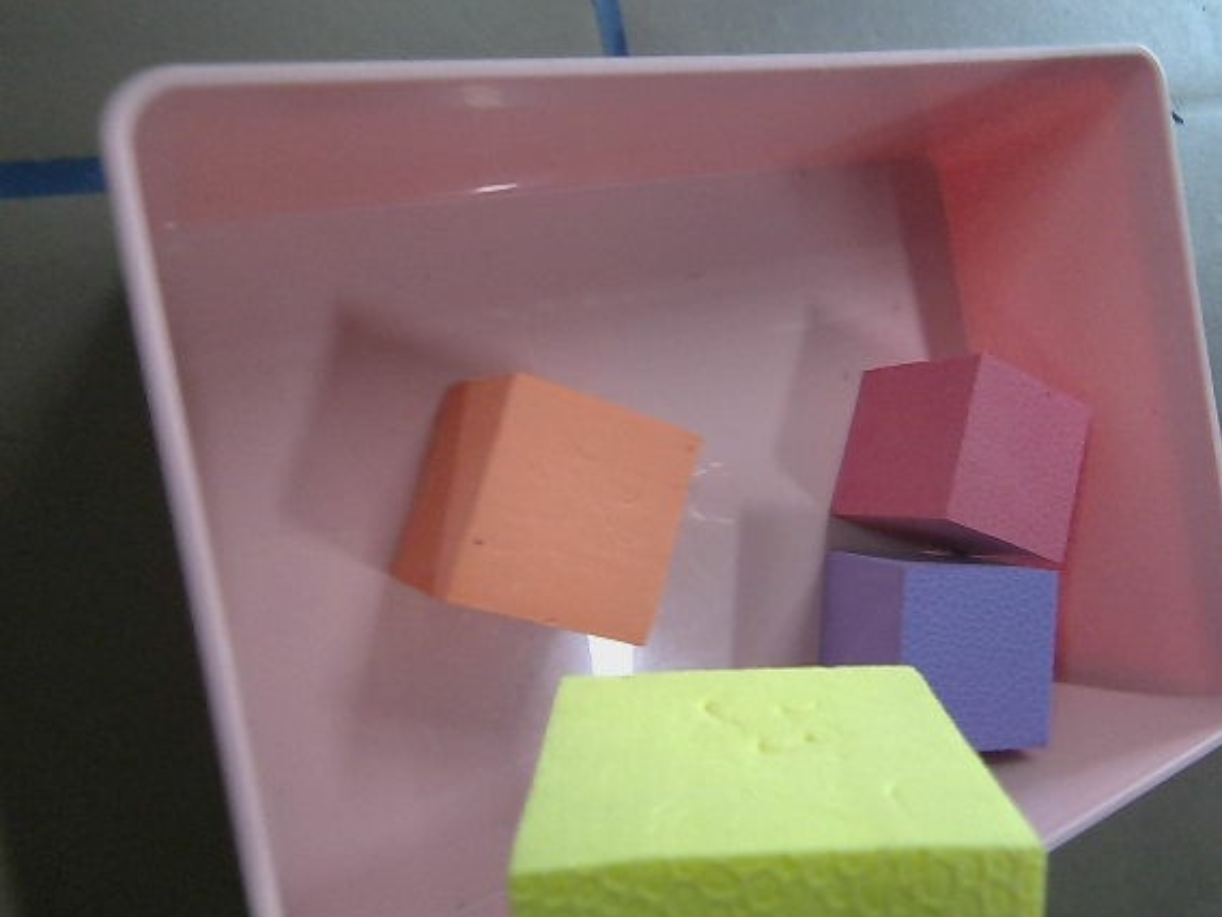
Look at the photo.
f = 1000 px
> I'm curious how wide the orange block is.
(1) 0.117 m
(2) 0.080 m
(3) 0.170 m
2
> Need depth of the orange block from the camera.
(1) 0.268 m
(2) 0.393 m
1
